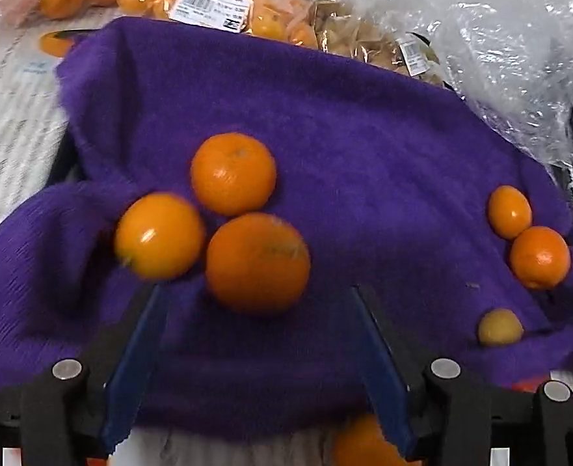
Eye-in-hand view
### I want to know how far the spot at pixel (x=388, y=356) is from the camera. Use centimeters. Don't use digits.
Nine centimetres

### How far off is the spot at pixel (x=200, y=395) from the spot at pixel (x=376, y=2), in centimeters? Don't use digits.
Thirty-three centimetres

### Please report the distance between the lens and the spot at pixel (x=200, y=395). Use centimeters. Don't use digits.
Twelve centimetres

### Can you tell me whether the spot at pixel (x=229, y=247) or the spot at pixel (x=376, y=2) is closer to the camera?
The spot at pixel (x=229, y=247)

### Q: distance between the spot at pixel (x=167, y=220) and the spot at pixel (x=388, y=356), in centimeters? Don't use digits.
Ten centimetres

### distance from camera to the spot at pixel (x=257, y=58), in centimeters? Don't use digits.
Twenty-four centimetres

